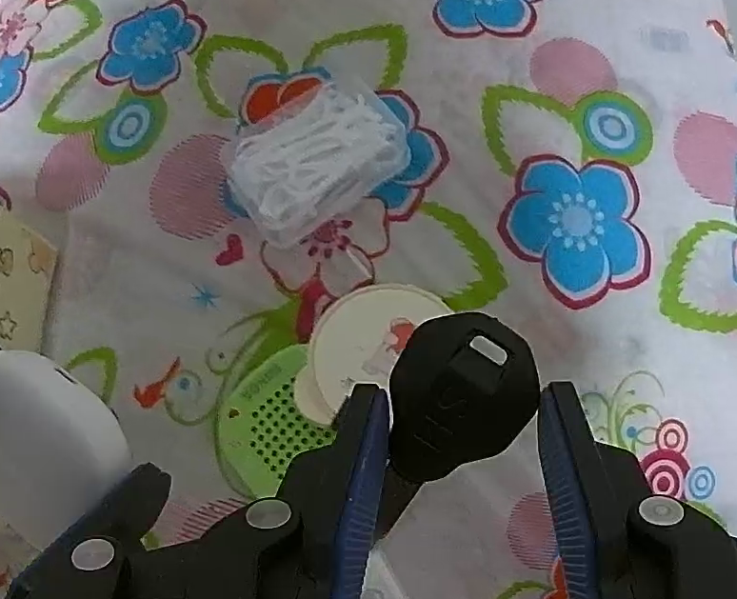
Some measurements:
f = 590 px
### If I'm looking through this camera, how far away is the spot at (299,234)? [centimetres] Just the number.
28.5

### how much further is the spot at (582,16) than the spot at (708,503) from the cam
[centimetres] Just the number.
9.0

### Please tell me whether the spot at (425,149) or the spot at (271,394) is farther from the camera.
spot at (425,149)

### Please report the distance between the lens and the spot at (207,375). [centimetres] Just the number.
27.4

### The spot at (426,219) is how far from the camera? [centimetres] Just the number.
29.0

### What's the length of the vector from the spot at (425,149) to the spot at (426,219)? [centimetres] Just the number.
4.1

